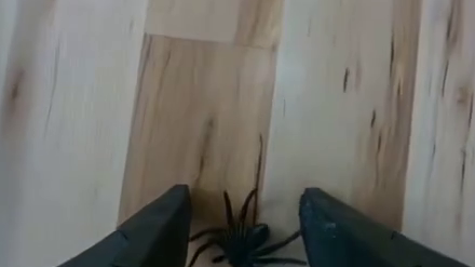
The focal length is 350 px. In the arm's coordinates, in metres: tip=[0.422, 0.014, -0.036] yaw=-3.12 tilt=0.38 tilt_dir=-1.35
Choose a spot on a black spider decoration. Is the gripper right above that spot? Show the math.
Black spider decoration: pixel (243, 249)
Going straight down, the gripper lands at: (250, 204)
Error right in the image: about -0.002 m
Error up in the image: about -0.009 m
Image right, in the arm's axes = (cos(yaw), sin(yaw)) = (cos(-3.12), sin(-3.12)) = (-1.000, -0.022)
Image up, in the arm's axes = (-sin(yaw), cos(yaw)) = (0.022, -1.000)
Move = error right * image right + error up * image up = -0.002 * (-1.000, -0.022) + (-0.009) * (0.022, -1.000) = (0.002, 0.009) m
New position = tip + move = (0.422, 0.014) + (0.002, 0.009) = (0.424, 0.023) m
Length of the move = sqrt(0.002^2 + 0.009^2) = 0.009 m
Lined up (within 0.02 m)? 0.009 < 0.02, so yes
